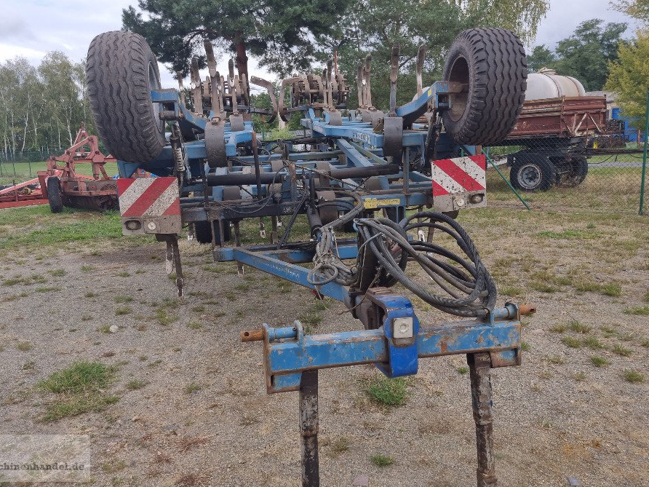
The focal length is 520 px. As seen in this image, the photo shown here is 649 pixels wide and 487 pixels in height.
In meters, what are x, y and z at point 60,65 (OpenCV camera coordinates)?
(-24.82, -16.65, 48.50)

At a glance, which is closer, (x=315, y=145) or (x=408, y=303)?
(x=408, y=303)

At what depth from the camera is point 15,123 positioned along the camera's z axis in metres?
49.6

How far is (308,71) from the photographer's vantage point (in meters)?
19.1

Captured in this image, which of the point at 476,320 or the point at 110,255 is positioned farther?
the point at 110,255

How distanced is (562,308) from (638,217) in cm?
493

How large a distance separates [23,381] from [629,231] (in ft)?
23.7

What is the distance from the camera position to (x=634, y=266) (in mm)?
5437

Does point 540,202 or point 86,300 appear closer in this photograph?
point 86,300

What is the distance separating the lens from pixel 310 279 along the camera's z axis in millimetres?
2837

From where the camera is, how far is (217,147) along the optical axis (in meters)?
4.06

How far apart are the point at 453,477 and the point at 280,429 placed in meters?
0.89

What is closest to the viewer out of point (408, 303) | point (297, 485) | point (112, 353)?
point (408, 303)

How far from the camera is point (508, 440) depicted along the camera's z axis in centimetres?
252

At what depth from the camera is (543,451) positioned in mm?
2433

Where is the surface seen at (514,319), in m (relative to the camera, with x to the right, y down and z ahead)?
(0.71, 0.28, 1.97)

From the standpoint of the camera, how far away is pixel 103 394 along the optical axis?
122 inches

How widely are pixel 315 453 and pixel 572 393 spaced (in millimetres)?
1771

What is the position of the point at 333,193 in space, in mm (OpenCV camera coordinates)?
(69, -385, 4082)

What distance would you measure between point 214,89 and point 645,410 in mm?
3873

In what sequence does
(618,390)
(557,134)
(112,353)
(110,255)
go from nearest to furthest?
1. (618,390)
2. (112,353)
3. (110,255)
4. (557,134)

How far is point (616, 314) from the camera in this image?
411 cm

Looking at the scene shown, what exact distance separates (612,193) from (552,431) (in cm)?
983
